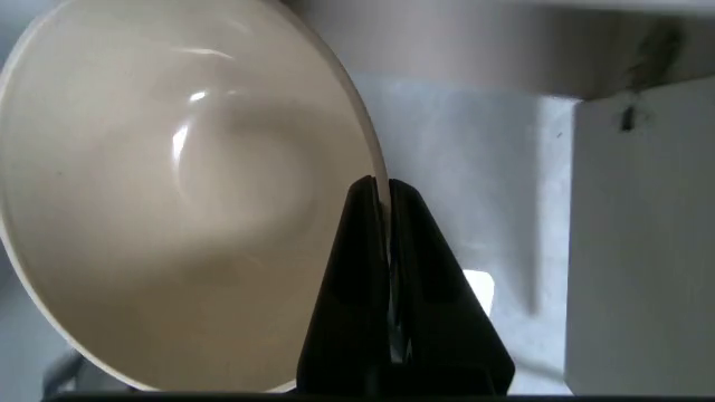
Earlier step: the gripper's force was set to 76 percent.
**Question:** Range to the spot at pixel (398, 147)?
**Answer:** 60.4 cm

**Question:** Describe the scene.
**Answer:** A black two-fingered gripper is holding a round, cream-coloured dish by its rim. The dish has a shiny surface and fills much of the left side of the view. Behind it are blurry grey and white surfaces, with a dark smudge near the top right.

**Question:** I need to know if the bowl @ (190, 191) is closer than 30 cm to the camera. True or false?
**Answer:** True

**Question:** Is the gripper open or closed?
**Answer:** Closed on the dish's rim

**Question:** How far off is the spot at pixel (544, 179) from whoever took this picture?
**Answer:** 58.9 cm

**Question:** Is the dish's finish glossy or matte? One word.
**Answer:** Glossy

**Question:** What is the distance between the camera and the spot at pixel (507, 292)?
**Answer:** 63.4 cm

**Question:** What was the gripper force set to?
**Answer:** The gripper force was set to 76 percent.

